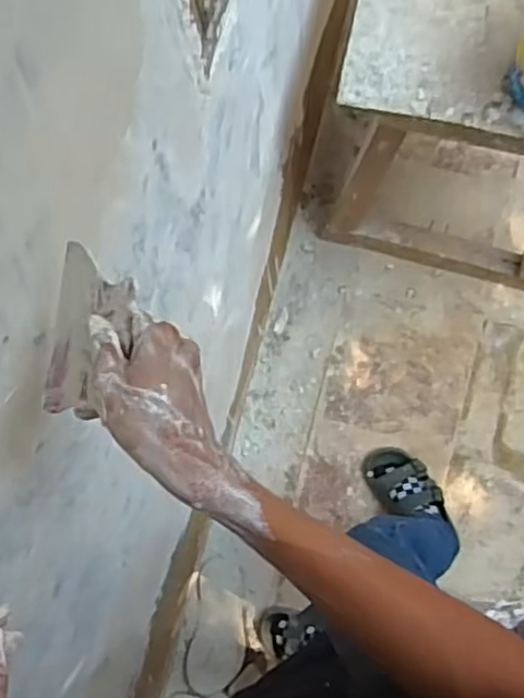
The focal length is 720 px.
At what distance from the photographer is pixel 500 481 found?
4.942ft

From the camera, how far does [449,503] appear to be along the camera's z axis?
1.510 meters

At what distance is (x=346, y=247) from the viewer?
1.639m

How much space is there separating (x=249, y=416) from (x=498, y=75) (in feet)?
2.566

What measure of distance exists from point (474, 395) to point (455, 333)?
14.2 cm

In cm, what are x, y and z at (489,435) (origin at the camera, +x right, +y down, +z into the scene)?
(48.2, 19.1, 152.0)

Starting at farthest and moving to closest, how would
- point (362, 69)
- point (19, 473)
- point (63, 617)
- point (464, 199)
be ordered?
point (464, 199) > point (362, 69) > point (63, 617) > point (19, 473)

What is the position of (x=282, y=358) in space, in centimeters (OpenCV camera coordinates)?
(4.4, 3.0, 158.9)

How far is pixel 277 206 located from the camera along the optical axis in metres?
1.437

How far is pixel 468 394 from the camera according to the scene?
61.01 inches

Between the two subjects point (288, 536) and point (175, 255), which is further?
point (175, 255)

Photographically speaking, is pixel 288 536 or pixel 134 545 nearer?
pixel 288 536

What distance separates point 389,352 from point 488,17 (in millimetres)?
645

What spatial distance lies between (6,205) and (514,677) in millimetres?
432

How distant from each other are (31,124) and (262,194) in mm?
799

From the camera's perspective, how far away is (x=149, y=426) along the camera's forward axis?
1.371 feet

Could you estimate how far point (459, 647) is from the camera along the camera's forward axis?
391 mm

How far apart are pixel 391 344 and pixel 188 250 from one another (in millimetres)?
758

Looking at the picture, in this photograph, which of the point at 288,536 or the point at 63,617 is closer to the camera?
the point at 288,536

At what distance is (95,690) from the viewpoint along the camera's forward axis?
0.924 metres

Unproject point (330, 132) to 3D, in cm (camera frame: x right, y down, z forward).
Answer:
(15.0, -46.0, 169.0)

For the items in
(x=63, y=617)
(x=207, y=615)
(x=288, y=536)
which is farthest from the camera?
(x=207, y=615)

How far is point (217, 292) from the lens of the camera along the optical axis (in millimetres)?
1134
